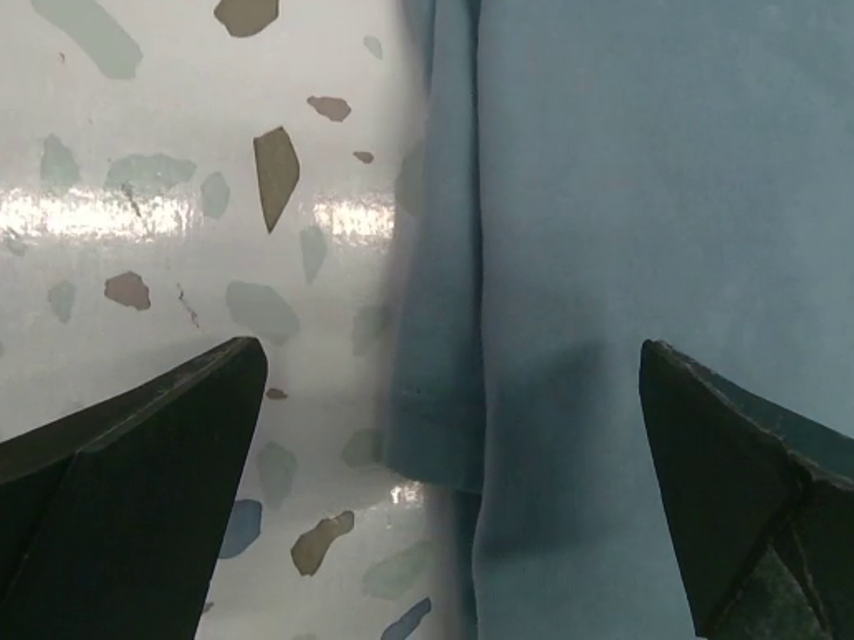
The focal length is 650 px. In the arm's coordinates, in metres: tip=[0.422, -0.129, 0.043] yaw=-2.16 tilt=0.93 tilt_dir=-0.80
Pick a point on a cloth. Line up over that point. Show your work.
Cloth: pixel (715, 126)
Where the gripper would land: (431, 347)
Offset right in the picture ≈ 0.084 m
Offset up in the picture ≈ 0.063 m
Picture right, in the arm's axes = (cos(yaw), sin(yaw)) = (cos(-2.16), sin(-2.16)) = (-0.556, -0.831)
Picture up, in the arm's axes = (-sin(yaw), cos(yaw)) = (0.831, -0.556)
Move = offset right · picture right + offset up · picture up = 0.084 · (-0.556, -0.831) + 0.063 · (0.831, -0.556) = (0.006, -0.105) m
Goal = tip + move = (0.422, -0.129) + (0.006, -0.105) = (0.428, -0.234) m
Length of the move = √(0.006² + (-0.105)²) = 0.105 m
Already lined up (within 0.02 m)? 0.105 ≥ 0.02, so no
